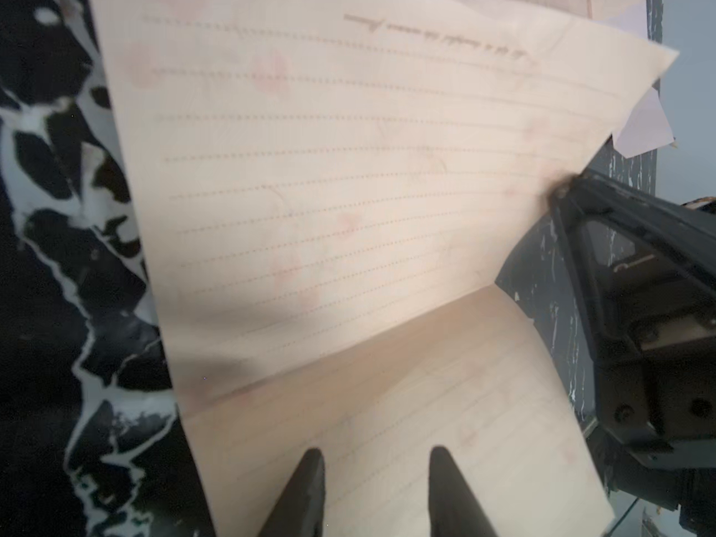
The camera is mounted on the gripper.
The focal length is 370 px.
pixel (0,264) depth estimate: 79 millimetres
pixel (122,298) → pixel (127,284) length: 3 millimetres
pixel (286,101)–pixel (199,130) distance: 19 millimetres
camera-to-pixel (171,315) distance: 92 millimetres
